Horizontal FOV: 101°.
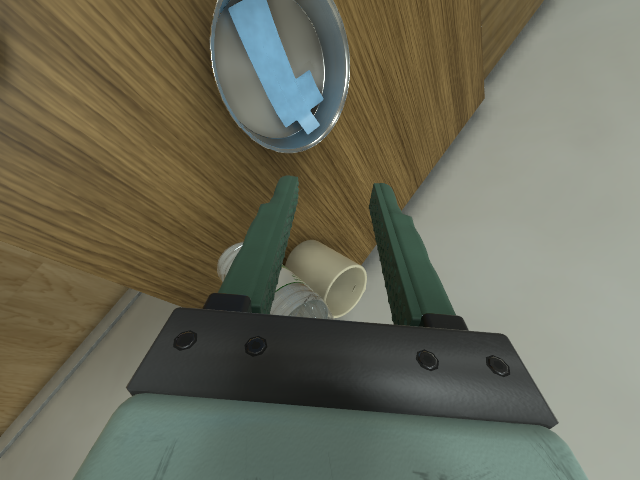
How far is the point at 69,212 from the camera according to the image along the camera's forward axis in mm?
219

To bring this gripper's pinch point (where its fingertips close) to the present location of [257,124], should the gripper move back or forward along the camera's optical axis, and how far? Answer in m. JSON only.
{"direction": "forward", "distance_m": 0.112}

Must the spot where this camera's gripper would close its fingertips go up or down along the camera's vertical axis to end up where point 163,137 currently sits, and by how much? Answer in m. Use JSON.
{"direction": "up", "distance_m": 0.063}

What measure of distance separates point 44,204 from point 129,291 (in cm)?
91.3

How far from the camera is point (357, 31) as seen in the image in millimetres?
323

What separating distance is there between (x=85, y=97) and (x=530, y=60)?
0.819 meters

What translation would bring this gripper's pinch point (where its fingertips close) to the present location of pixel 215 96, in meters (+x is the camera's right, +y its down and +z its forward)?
(-0.109, -0.107, 0.089)

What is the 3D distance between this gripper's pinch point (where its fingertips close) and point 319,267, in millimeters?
191

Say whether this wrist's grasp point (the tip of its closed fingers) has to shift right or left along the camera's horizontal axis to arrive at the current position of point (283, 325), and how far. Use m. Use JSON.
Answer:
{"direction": "left", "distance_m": 0.018}

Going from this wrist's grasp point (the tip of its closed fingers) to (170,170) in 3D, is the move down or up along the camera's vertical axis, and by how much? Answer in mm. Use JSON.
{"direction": "up", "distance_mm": 36}

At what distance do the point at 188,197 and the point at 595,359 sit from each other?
0.504 metres

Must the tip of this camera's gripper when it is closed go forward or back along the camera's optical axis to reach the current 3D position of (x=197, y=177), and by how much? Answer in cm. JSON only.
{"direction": "forward", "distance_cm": 10.6}

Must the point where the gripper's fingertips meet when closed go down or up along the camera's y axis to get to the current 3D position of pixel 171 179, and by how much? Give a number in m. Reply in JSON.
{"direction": "up", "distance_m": 0.029}

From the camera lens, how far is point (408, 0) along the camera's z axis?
0.354 meters

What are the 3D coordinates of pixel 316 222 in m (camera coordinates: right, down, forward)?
(-0.005, -0.026, 0.402)

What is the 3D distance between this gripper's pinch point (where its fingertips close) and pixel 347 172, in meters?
0.251

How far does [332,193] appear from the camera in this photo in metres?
0.400

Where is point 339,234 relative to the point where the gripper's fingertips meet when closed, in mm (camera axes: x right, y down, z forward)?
(24, 21, 281)

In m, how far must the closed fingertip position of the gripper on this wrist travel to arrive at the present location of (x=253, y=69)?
0.176

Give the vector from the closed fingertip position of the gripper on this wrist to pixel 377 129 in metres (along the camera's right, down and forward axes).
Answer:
(0.079, -0.140, 0.244)
